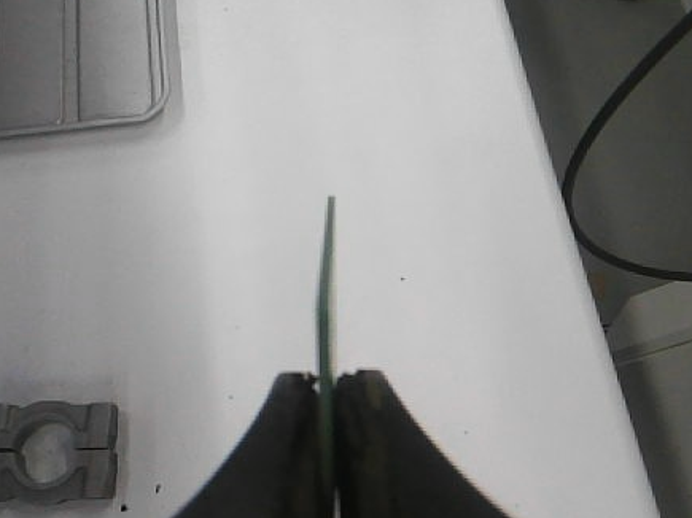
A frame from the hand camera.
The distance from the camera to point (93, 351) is 33.9 centimeters.
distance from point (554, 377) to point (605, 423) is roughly 2.7 centimeters
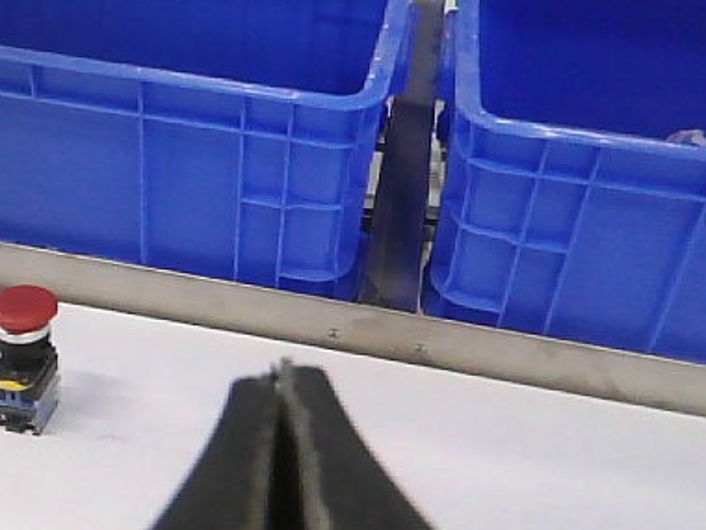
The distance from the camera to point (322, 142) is 53.1 centimeters.
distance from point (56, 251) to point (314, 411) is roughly 55.2 centimeters
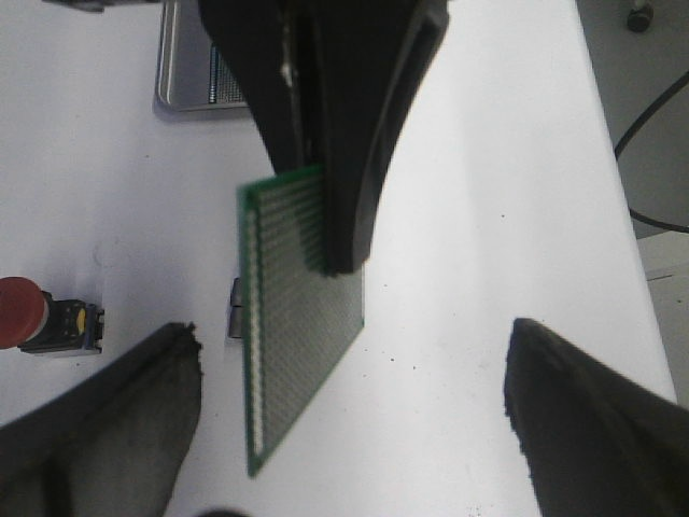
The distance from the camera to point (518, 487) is 30.1 centimeters.
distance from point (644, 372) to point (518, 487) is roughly 10.2 centimeters
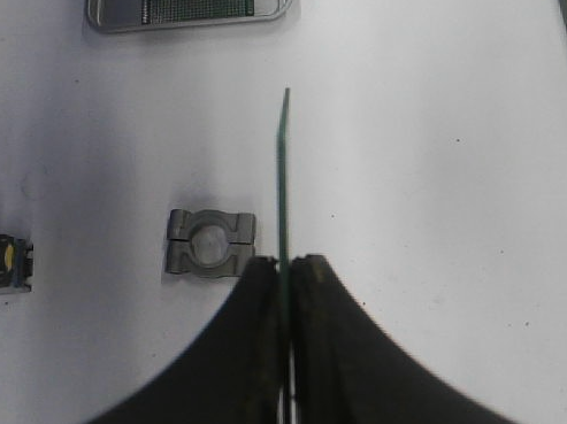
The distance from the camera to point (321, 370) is 8.0 centimeters.
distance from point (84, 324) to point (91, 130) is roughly 12.5 centimeters
